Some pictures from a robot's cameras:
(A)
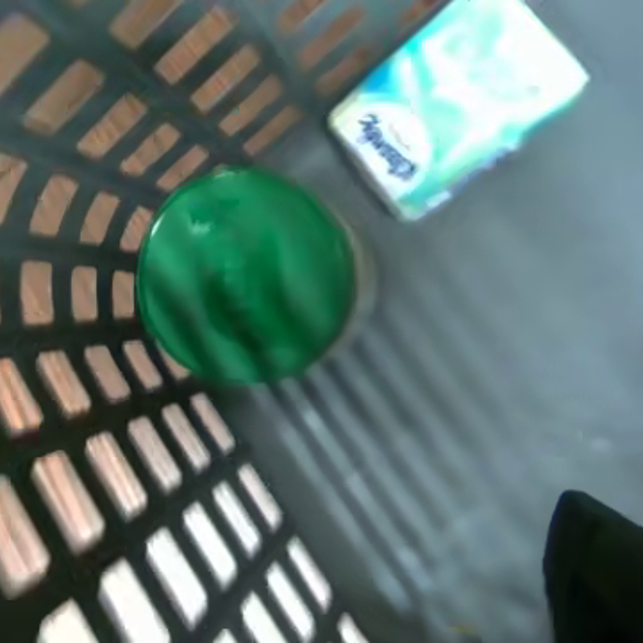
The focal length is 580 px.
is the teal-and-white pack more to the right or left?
Right.

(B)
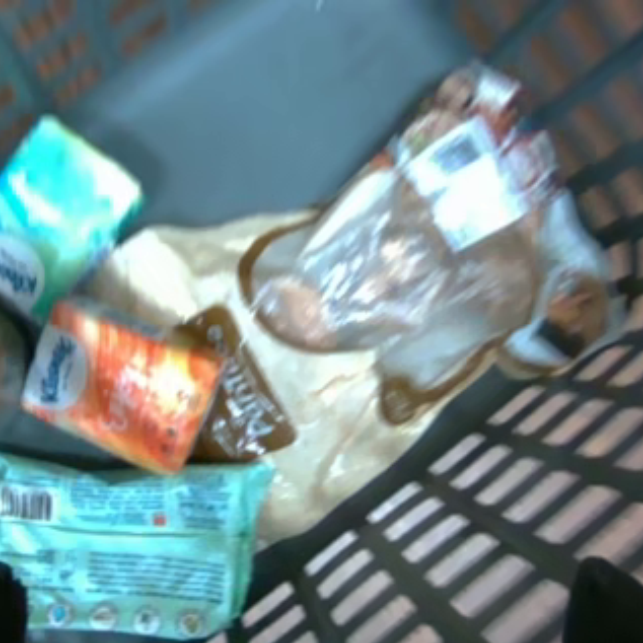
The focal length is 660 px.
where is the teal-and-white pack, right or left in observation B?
Left.

